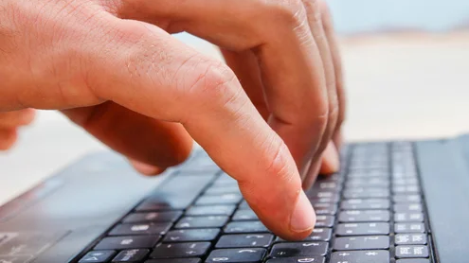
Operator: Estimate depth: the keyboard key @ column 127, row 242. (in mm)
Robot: 268
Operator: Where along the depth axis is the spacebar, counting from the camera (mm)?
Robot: 317
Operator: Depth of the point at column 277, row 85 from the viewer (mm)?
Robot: 282
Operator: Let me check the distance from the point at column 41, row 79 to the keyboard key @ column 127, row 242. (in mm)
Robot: 52
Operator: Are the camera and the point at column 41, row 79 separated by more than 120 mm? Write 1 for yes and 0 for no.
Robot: 1
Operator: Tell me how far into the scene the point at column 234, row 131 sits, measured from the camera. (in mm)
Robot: 241
